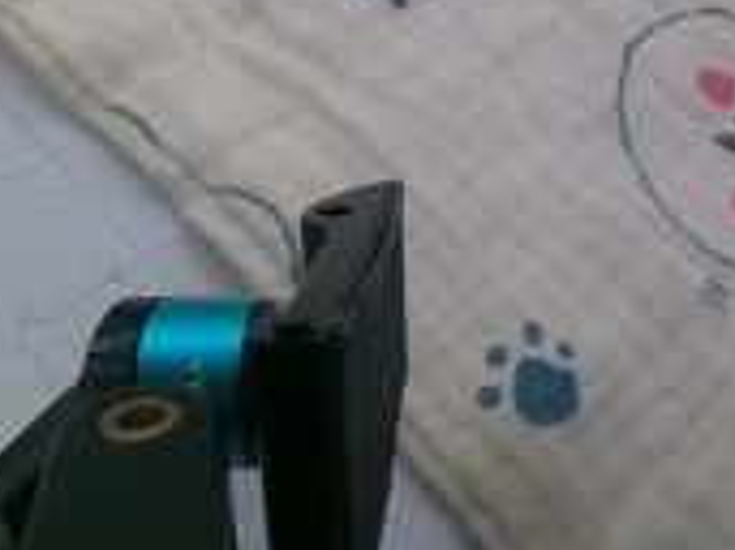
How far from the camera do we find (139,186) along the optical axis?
14.7 centimetres

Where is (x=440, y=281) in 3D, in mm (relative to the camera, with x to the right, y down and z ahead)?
(11, 1, 139)

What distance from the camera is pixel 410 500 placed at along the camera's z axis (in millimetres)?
123

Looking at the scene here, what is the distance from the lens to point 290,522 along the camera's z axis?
7.5 cm

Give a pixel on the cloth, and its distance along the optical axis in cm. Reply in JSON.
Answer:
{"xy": [556, 23], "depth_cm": 16.6}

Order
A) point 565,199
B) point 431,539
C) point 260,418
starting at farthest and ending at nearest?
point 565,199 > point 431,539 > point 260,418

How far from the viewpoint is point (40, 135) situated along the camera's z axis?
15.2cm

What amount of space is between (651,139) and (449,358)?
54mm

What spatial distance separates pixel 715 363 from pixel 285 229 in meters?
0.067

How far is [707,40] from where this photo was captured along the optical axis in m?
0.164

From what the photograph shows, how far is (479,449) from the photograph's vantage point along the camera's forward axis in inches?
4.98

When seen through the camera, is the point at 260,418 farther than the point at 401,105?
No

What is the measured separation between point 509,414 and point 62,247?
2.71 inches

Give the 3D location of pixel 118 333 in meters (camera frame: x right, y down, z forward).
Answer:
(-0.021, 0.005, 0.083)

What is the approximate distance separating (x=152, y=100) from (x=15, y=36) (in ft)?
0.089

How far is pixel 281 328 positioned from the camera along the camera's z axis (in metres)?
0.074

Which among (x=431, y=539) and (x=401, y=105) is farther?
(x=401, y=105)

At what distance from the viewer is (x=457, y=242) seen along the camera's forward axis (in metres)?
0.142
